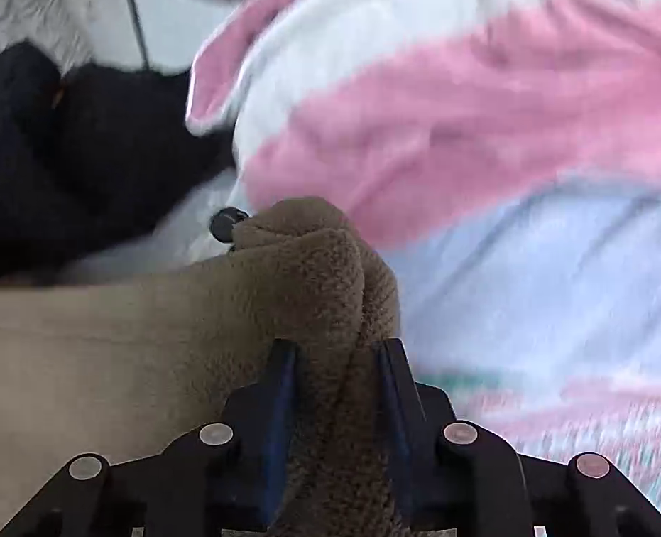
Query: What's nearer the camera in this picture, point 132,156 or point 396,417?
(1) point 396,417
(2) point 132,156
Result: 1
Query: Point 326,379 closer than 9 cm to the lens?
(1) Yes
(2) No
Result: 2
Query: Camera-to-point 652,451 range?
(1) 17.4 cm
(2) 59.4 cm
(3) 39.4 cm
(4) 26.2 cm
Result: 4
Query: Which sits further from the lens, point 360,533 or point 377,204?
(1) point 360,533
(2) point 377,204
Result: 2
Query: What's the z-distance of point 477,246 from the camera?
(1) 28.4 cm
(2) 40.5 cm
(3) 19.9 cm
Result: 1
